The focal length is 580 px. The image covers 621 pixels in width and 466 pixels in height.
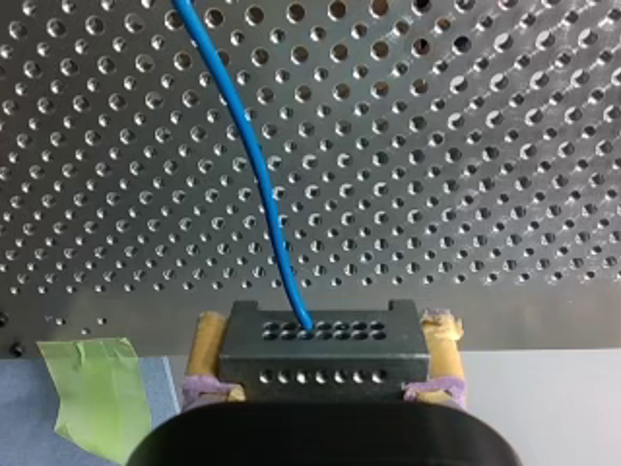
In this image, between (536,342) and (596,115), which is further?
(536,342)

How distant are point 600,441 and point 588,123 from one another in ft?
1.010

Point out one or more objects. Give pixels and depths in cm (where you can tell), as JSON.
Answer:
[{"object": "black connector", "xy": [294, 354]}, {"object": "perforated desk", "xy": [534, 146], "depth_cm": 31.8}, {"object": "blue cable", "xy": [266, 185]}]

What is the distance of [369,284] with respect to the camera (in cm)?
38.2

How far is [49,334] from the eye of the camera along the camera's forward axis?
1.392 ft

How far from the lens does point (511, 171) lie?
0.327m

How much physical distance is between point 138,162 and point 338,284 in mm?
147

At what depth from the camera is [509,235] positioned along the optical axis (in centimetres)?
35.3

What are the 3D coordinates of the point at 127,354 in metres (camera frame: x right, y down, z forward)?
(-0.135, 0.090, 0.431)

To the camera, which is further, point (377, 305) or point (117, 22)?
point (377, 305)

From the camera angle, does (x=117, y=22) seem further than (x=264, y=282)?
No

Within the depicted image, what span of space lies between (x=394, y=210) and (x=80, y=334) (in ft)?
0.803

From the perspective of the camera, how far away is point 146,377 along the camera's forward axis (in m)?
0.461

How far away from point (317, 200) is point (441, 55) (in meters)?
0.107

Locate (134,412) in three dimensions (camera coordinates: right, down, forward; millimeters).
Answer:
(-136, 139, 452)

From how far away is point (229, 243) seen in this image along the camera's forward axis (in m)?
0.368

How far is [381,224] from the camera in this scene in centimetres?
35.3

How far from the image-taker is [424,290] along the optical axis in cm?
38.2
